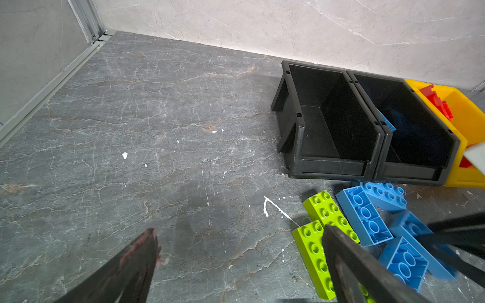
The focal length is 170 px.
For the tool tip to get to the green brick located at column 312, row 249, move it 7.8cm right, 9.1cm down and 5.5cm forward.
